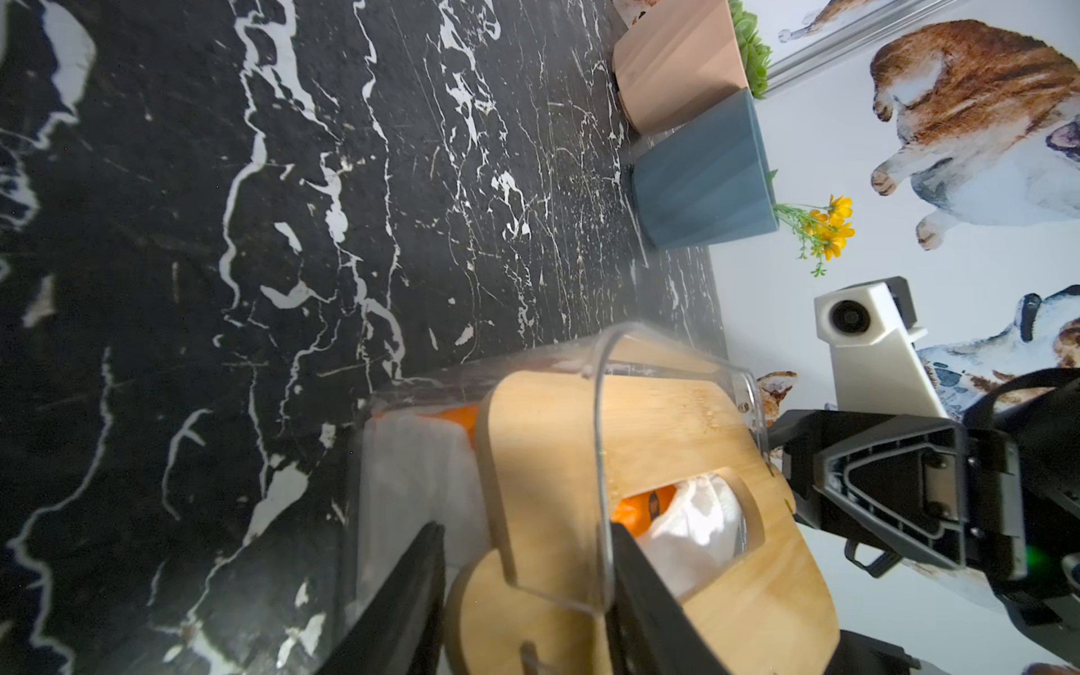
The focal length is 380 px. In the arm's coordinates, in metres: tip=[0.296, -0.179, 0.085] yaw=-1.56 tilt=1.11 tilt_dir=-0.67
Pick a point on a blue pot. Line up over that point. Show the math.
Blue pot: at (703, 190)
Spot straight below the gripper: (529, 543)
Error right in the picture ≈ 0.268 m
Error up in the picture ≈ 0.247 m
Picture right, in the arm's axes = (cos(yaw), sin(yaw)) = (cos(-1.56), sin(-1.56)) = (0.011, -1.000)
Picture up, in the arm's axes = (-sin(yaw), cos(yaw)) = (1.000, 0.011)
Move = error right * picture right + error up * picture up = 0.268 * (0.011, -1.000) + 0.247 * (1.000, 0.011) = (0.250, -0.265) m
Goal = tip + move = (0.296, -0.179) + (0.250, -0.265) = (0.546, -0.444) m
Distance to move = sqrt(0.250^2 + (-0.265)^2) = 0.364 m
Lined up before the move (within 0.02 m)? 0.364 >= 0.02, so no
